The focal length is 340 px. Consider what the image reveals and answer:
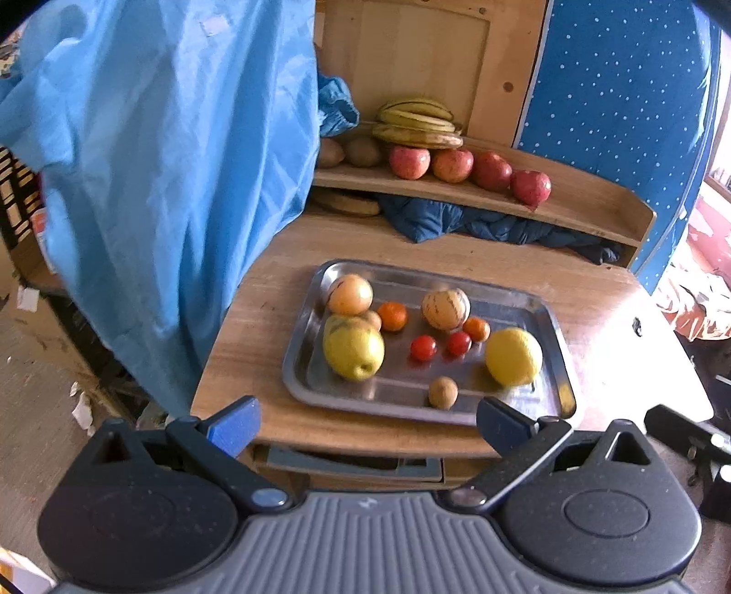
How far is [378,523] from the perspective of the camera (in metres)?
0.05

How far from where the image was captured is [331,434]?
27.1 centimetres

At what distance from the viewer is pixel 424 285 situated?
16.38 inches

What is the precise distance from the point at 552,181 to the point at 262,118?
1.725 ft

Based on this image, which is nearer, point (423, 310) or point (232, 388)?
point (232, 388)

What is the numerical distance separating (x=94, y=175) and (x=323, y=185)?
0.33 meters

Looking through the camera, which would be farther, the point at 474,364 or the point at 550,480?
the point at 474,364

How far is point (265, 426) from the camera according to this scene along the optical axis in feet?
0.88

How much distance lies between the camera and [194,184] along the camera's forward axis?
0.911 ft

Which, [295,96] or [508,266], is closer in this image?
[295,96]

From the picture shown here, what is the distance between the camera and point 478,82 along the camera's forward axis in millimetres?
448

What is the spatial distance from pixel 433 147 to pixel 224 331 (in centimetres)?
38.9

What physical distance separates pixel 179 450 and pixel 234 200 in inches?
13.14

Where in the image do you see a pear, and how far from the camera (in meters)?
(352, 348), 0.280 meters

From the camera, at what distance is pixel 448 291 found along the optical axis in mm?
346

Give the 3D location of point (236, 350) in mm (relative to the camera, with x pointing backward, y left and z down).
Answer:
(-318, 130, 33)

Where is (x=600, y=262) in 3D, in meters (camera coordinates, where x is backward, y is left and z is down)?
(-0.533, -0.442, -0.104)

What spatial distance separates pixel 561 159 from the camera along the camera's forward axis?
52.4 centimetres
